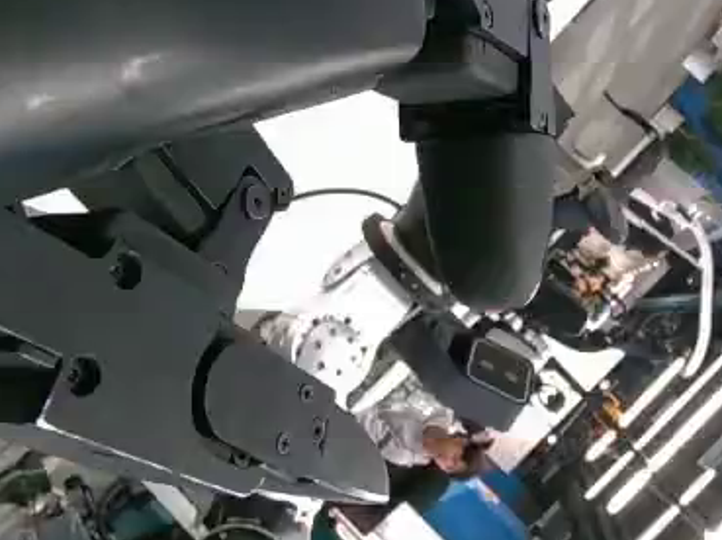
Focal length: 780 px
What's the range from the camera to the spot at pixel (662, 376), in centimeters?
469 cm
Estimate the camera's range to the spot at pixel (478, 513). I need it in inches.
184 in
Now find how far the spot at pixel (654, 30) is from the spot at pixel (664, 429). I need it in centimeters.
238 cm
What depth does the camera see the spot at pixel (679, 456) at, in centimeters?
442 cm
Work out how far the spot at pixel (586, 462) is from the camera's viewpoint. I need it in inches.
192 in
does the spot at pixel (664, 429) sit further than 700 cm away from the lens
No
